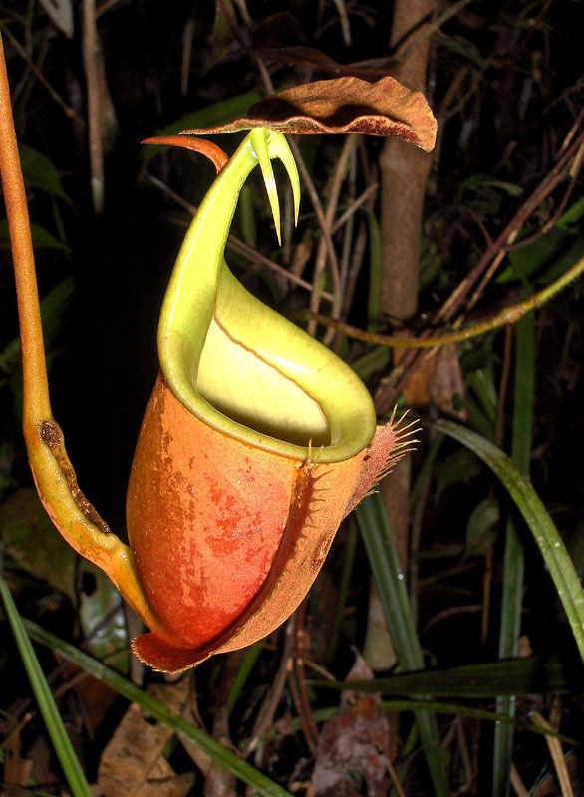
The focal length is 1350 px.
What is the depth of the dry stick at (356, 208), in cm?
59.4
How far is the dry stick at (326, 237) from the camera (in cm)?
55.2
